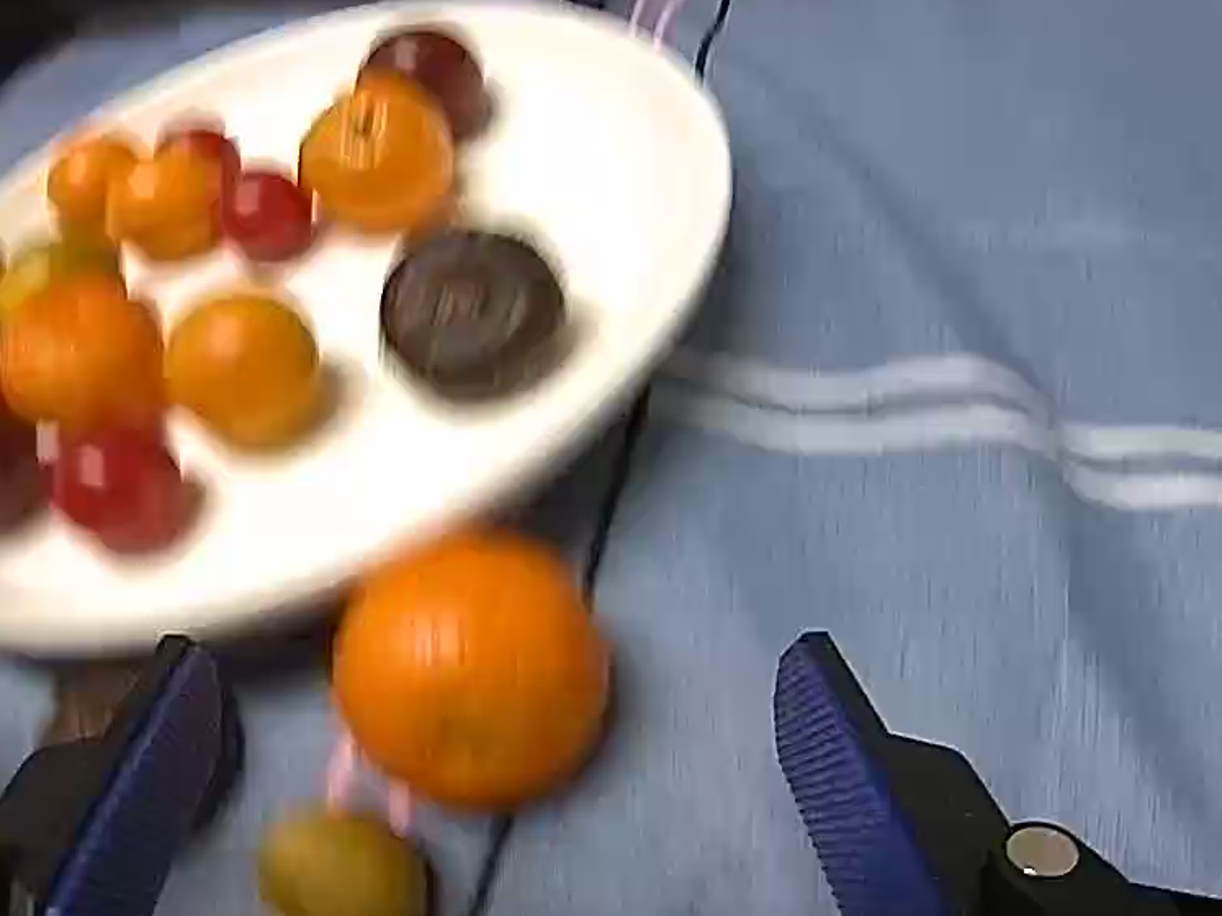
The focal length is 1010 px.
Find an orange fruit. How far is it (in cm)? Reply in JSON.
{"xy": [471, 663], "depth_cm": 14.6}
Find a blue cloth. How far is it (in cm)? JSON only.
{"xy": [1216, 367], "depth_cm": 19.0}
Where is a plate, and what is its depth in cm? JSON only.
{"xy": [607, 152], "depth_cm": 27.4}
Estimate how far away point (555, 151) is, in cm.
29.1
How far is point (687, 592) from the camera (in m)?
0.188
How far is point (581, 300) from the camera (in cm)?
24.3
